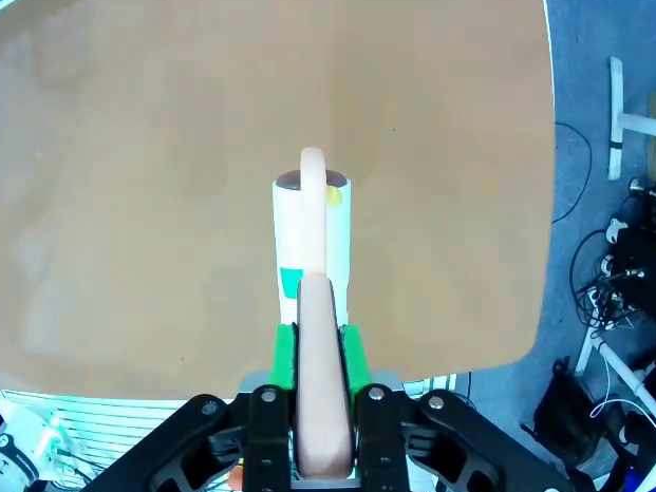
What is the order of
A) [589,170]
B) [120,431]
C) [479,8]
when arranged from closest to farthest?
1. [479,8]
2. [120,431]
3. [589,170]

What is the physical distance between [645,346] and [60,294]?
7.853 ft

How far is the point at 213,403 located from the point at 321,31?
33.7cm

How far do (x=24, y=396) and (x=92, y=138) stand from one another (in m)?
0.652

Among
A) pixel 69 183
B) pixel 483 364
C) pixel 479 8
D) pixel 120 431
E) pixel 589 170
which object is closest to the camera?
pixel 479 8

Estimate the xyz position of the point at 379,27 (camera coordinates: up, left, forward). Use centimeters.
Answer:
(21.0, -4.9, 32.5)

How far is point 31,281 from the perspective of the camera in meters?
0.421

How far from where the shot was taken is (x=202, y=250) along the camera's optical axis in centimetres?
40.2

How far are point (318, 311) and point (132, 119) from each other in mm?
329

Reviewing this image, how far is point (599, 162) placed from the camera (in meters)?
1.192

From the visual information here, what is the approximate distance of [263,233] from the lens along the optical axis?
0.395m

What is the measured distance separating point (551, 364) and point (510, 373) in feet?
0.729

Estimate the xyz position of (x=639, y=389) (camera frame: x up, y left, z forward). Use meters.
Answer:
(-0.615, -1.355, 1.174)

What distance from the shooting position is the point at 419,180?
0.376 meters

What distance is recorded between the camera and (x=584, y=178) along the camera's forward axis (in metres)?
1.217

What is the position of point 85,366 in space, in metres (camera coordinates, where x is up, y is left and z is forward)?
(-0.177, 0.359, 0.466)

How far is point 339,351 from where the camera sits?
137 millimetres

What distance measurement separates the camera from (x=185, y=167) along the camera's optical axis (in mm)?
373

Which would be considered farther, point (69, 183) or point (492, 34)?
point (69, 183)

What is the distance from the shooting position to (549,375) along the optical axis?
1.532 m

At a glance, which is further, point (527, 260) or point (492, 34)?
point (527, 260)

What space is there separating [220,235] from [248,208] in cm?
4.4
